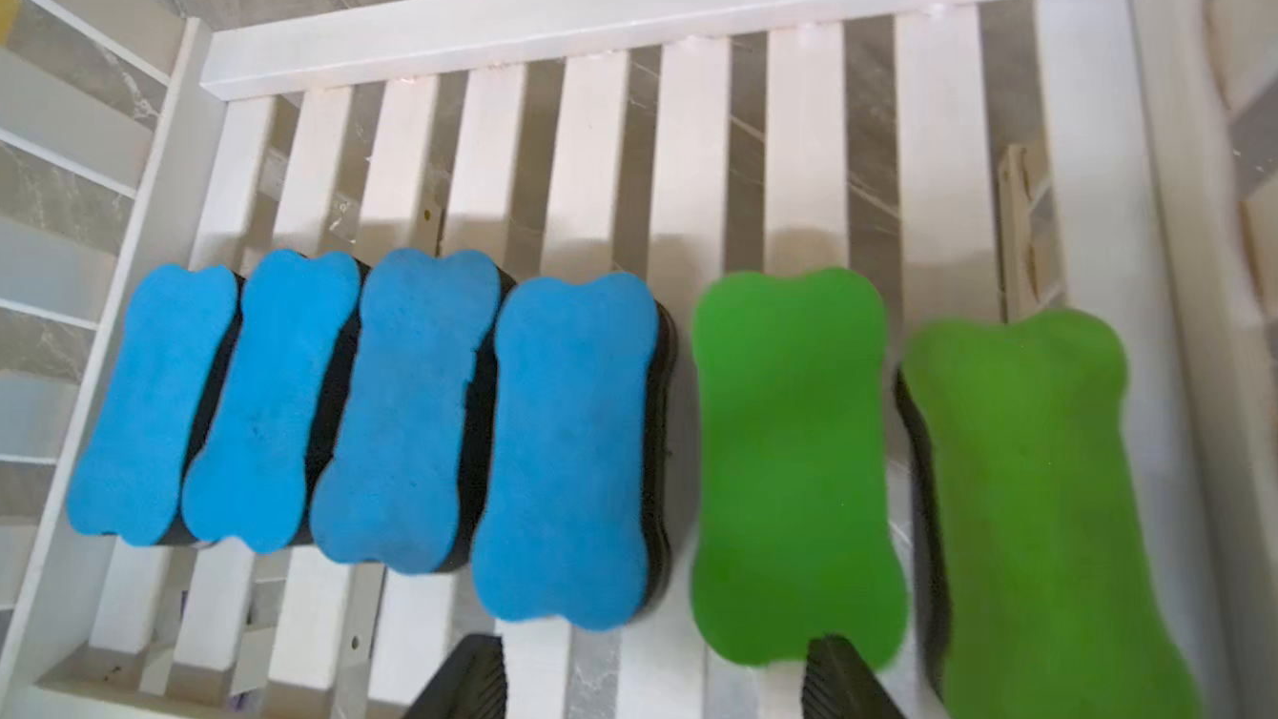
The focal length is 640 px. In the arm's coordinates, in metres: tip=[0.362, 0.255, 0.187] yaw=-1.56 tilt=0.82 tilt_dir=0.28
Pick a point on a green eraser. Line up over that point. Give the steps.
Green eraser: pixel (1064, 671)
Where the gripper would land: (687, 642)
Error right in the image ≈ 0.062 m
Error up in the image ≈ -0.001 m
Image right, in the arm's axes = (cos(yaw), sin(yaw)) = (cos(-1.56), sin(-1.56)) = (0.011, -1.000)
Image up, in the arm's axes = (-sin(yaw), cos(yaw)) = (1.000, 0.011)
Move = error right × image right + error up × image up = 0.062 × (0.011, -1.000) + (-0.001) × (1.000, 0.011) = (0.000, -0.062) m
Target = tip + move = (0.362, 0.255) + (0.000, -0.062) = (0.362, 0.193) m
Length of the move = √(0.000² + (-0.062)²) = 0.062 m
Lined up to begin with (within 0.02 m)? 0.062 ≥ 0.02, so no
